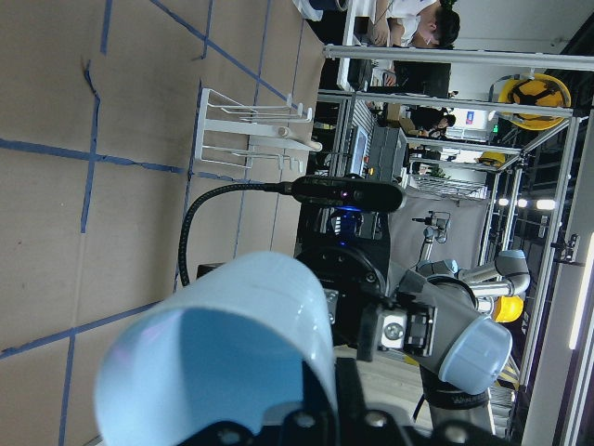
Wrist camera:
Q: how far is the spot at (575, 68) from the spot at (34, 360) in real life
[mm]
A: 1415 millimeters
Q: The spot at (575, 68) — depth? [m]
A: 1.190 meters
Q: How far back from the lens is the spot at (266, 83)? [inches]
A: 41.4 inches
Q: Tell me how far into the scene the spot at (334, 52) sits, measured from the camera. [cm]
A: 142.6 centimeters
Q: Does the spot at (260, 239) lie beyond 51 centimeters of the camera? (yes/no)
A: yes
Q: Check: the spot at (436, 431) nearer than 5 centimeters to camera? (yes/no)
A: no
